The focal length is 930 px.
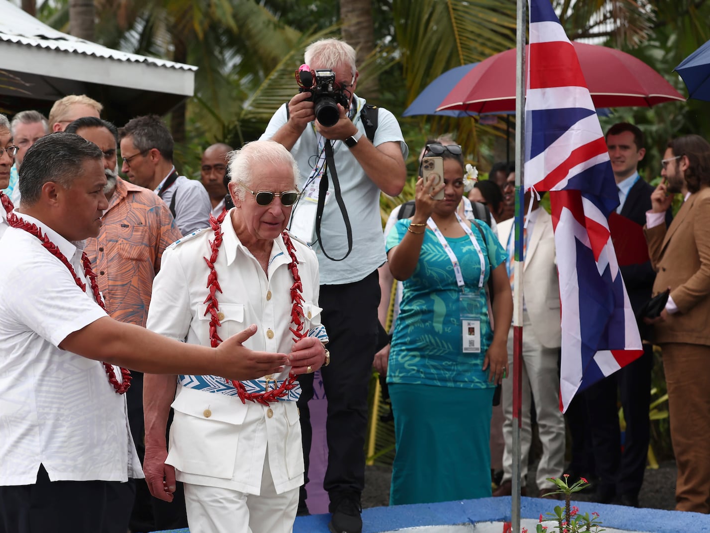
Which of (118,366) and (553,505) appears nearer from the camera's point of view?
(118,366)

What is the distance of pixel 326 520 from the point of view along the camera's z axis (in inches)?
179

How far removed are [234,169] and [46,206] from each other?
2.45 ft

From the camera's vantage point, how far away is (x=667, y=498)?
7.06 m

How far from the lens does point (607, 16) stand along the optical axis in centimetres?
980

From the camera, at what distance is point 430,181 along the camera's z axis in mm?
4780

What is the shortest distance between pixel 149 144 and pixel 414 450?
249 cm

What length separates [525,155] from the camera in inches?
180

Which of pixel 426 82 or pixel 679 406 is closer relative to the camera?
pixel 679 406

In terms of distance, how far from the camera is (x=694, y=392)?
5.74m

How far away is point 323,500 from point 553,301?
2.16 meters

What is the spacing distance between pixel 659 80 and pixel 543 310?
81.5 inches

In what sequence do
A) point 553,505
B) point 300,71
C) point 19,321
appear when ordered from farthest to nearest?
point 553,505, point 300,71, point 19,321

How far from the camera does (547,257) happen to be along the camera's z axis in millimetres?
6686

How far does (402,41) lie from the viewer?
34.6 feet

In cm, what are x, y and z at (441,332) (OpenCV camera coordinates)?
(50, 38, 531)

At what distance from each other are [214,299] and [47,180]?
747 millimetres

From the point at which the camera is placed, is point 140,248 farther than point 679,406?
No

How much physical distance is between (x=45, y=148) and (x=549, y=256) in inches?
174

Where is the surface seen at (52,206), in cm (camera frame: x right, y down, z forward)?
(-98, -19, 299)

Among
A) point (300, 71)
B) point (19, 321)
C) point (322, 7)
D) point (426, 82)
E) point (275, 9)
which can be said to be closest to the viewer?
point (19, 321)

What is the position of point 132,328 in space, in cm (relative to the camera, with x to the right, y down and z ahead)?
(-67, 19, 280)

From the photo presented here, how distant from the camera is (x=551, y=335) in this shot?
6.62m
